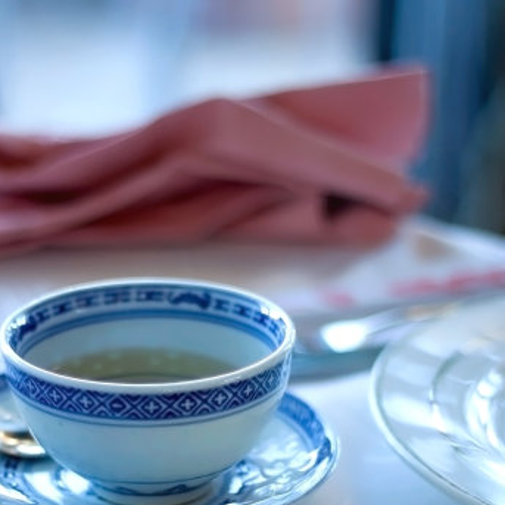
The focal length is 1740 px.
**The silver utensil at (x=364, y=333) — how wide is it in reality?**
~0.7 in.

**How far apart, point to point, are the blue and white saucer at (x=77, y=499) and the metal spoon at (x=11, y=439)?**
~1.7 in.

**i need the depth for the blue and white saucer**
~21.1 in.

